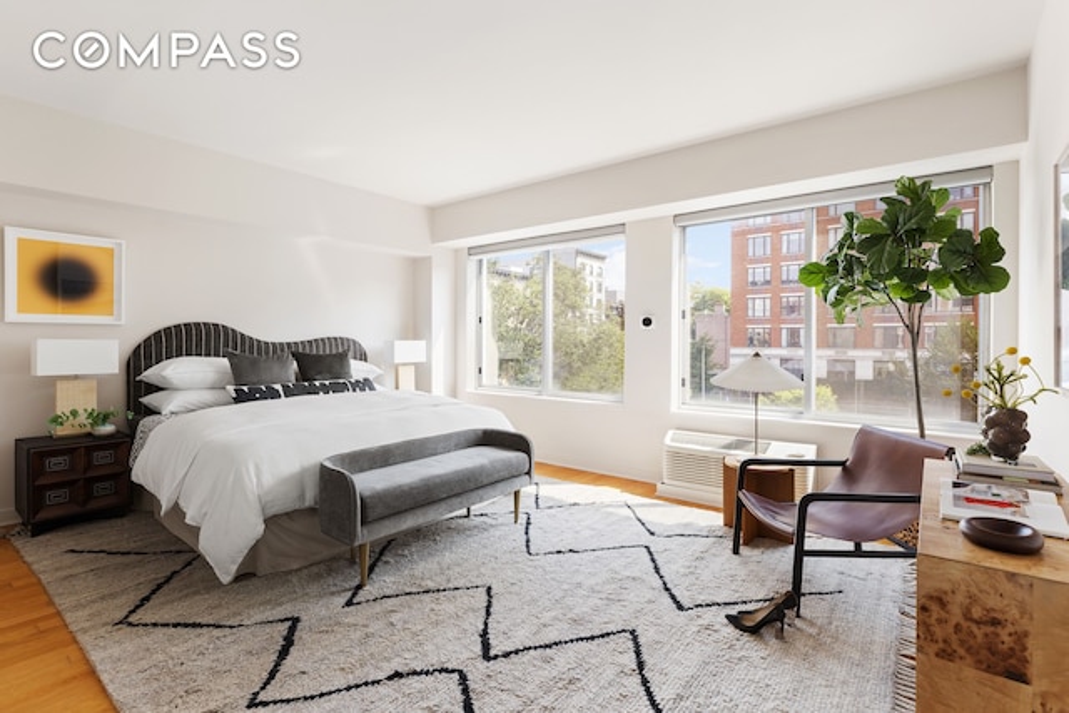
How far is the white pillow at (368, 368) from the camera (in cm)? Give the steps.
Edge pixels: (350, 367), (383, 373)
True span ≈ 30.8 cm
Span in the image = √((383 − 350)² + (373 − 367)²) = 34 px
Focal length ≈ 550 px
Distance from the camera = focal length × true span ÷ span in the image = 550 × 30.8 ÷ 34 = 498.2 cm
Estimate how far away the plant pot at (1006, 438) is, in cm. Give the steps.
Edge pixels: (1007, 407), (1007, 461)
True span ≈ 18.6 cm
Span in the image = 461 − 407 = 54 px
Distance from the camera = focal length × true span ÷ span in the image = 550 × 18.6 ÷ 54 = 189.4 cm
